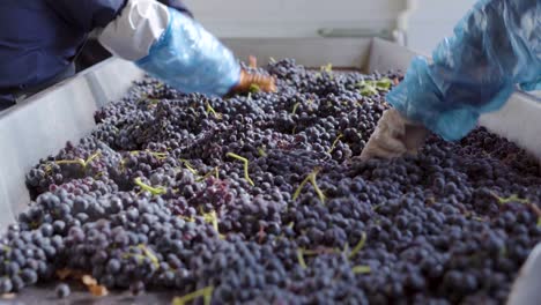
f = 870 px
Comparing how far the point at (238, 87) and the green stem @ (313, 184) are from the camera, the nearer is the green stem @ (313, 184).
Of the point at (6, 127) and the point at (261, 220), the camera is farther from the point at (6, 127).
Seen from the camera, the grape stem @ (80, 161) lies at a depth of 48 in.
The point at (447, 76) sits 44 in from the camera.
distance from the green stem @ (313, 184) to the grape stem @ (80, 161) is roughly 14 in
